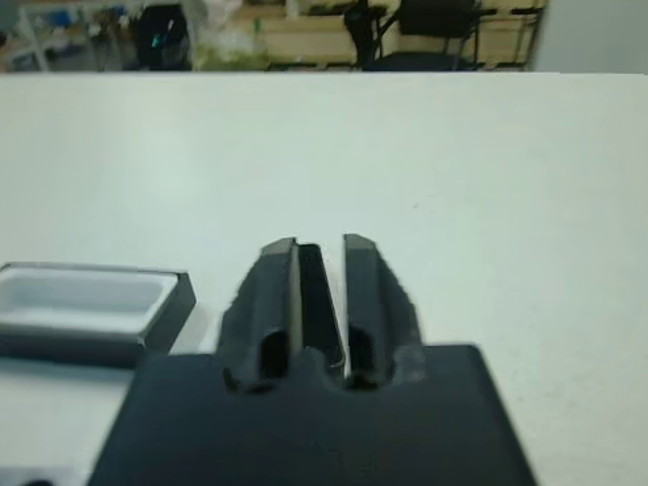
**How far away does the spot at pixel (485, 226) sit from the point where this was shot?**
26.6 centimeters.

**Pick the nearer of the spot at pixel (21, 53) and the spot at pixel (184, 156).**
The spot at pixel (184, 156).

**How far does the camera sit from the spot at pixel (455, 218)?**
27.6 centimeters.

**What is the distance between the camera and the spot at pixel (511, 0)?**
229.0 centimeters.

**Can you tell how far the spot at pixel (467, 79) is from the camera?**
56.6 centimeters.

